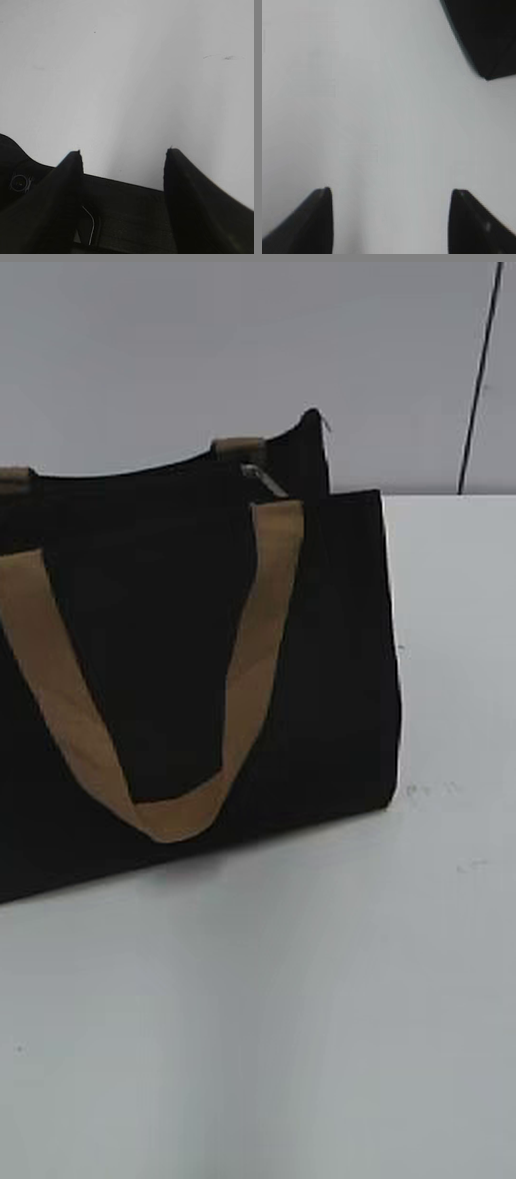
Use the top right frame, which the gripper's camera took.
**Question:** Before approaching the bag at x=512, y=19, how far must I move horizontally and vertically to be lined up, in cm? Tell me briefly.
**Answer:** Move the gripper 10.1 centimeters to the right and 5.0 centimeters up.

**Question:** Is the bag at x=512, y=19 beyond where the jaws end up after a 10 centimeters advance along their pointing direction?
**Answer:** yes

